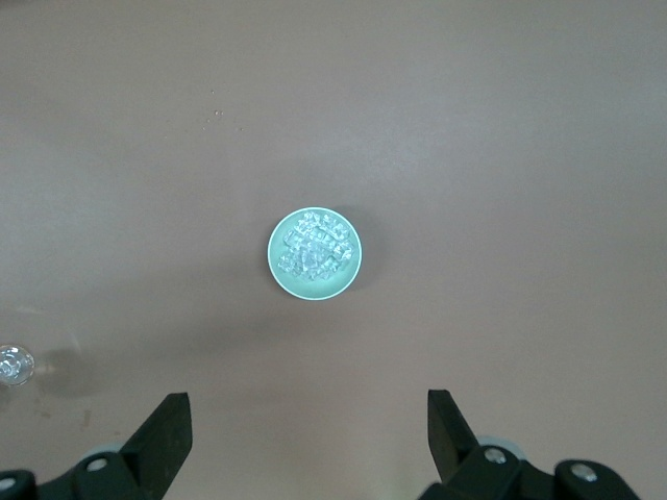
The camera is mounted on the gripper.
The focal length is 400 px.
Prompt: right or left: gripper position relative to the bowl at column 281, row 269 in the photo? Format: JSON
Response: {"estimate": "right"}

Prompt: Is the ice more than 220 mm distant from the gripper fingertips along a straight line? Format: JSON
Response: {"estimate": true}

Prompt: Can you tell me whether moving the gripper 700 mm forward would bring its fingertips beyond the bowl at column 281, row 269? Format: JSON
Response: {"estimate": true}

